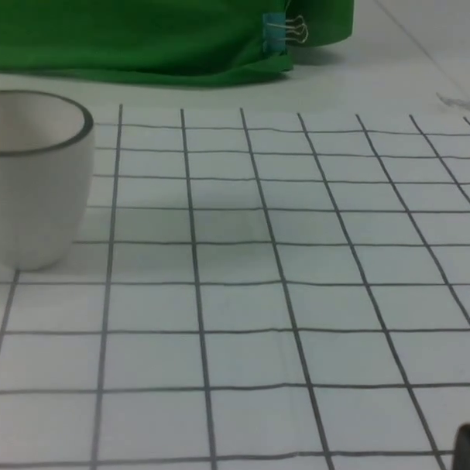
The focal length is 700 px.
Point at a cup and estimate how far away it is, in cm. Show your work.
Location: (12, 136)
Edges: (11, 90), (11, 266)
Size in the image = 266 - 90 = 176 px
True size ≈ 9.3 cm
Distance from the camera = focal length · true size / size in the image = 700 · 9.3 / 176 = 37.0 cm
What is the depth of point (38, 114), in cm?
37.3
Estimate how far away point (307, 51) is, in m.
0.698
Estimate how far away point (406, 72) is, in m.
0.675
